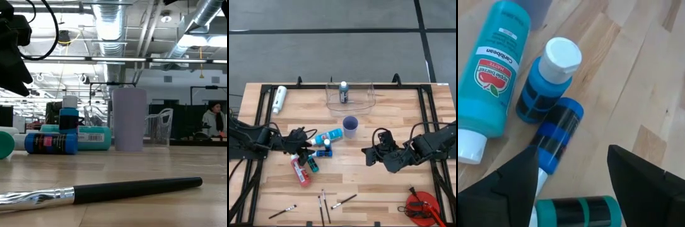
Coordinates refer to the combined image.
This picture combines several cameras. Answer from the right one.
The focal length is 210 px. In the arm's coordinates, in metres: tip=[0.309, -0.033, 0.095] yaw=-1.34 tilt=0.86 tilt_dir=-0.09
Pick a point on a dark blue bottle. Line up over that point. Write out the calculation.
Dark blue bottle: at (559, 133)
Going straight down, the gripper lands at: (532, 180)
Offset right in the picture ≈ 0.016 m
Offset up in the picture ≈ 0.038 m
Picture right, in the arm's axes = (cos(yaw), sin(yaw)) = (cos(-1.34), sin(-1.34)) = (0.229, -0.973)
Picture up, in the arm's axes = (-sin(yaw), cos(yaw)) = (0.973, 0.229)
Move = offset right * picture right + offset up * picture up = 0.016 * (0.229, -0.973) + 0.038 * (0.973, 0.229) = (0.041, -0.007) m
Goal = tip + move = (0.309, -0.033) + (0.041, -0.007) = (0.350, -0.040) m
Length of the move = sqrt(0.041^2 + (-0.007)^2) = 0.042 m
Lined up to begin with (within 0.02 m)? 0.042 >= 0.02, so no
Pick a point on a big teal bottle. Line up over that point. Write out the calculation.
Big teal bottle: at (487, 75)
Going straight down, the gripper lands at: (532, 180)
Offset right in the picture ≈ -0.054 m
Offset up in the picture ≈ 0.074 m
Picture right, in the arm's axes = (cos(yaw), sin(yaw)) = (cos(-1.34), sin(-1.34)) = (0.229, -0.973)
Picture up, in the arm's axes = (-sin(yaw), cos(yaw)) = (0.973, 0.229)
Move = offset right * picture right + offset up * picture up = -0.054 * (0.229, -0.973) + 0.074 * (0.973, 0.229) = (0.060, 0.069) m
Goal = tip + move = (0.309, -0.033) + (0.060, 0.069) = (0.369, 0.036) m
Length of the move = sqrt(0.060^2 + 0.069^2) = 0.091 m
Lined up to begin with (within 0.02 m)? 0.091 >= 0.02, so no
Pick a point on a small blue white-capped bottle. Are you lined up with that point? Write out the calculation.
Small blue white-capped bottle: at (547, 79)
Going straight down, the gripper lands at: (532, 180)
Offset right in the picture ≈ -0.012 m (measured parallel to the ground, though from here the point appears right of the landing spot)
Offset up in the picture ≈ 0.060 m
Picture right, in the arm's axes = (cos(yaw), sin(yaw)) = (cos(-1.34), sin(-1.34)) = (0.229, -0.973)
Picture up, in the arm's axes = (-sin(yaw), cos(yaw)) = (0.973, 0.229)
Move = offset right * picture right + offset up * picture up = -0.012 * (0.229, -0.973) + 0.060 * (0.973, 0.229) = (0.056, 0.025) m
Goal = tip + move = (0.309, -0.033) + (0.056, 0.025) = (0.365, -0.008) m
Length of the move = sqrt(0.056^2 + 0.025^2) = 0.061 m
Lined up (within 0.02 m)? 0.061 >= 0.02, so no
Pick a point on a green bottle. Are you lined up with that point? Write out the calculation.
Green bottle: at (576, 211)
Going straight down, the gripper lands at: (532, 180)
Offset right in the picture ≈ 0.033 m
Offset up in the picture ≈ -0.027 m
Picture right, in the arm's axes = (cos(yaw), sin(yaw)) = (cos(-1.34), sin(-1.34)) = (0.229, -0.973)
Picture up, in the arm's axes = (-sin(yaw), cos(yaw)) = (0.973, 0.229)
Move = offset right * picture right + offset up * picture up = 0.033 * (0.229, -0.973) + (-0.027) * (0.973, 0.229) = (-0.019, -0.038) m
Goal = tip + move = (0.309, -0.033) + (-0.019, -0.038) = (0.290, -0.071) m
Length of the move = sqrt((-0.019)^2 + (-0.038)^2) = 0.042 m
Lined up (within 0.02 m)? 0.042 >= 0.02, so no
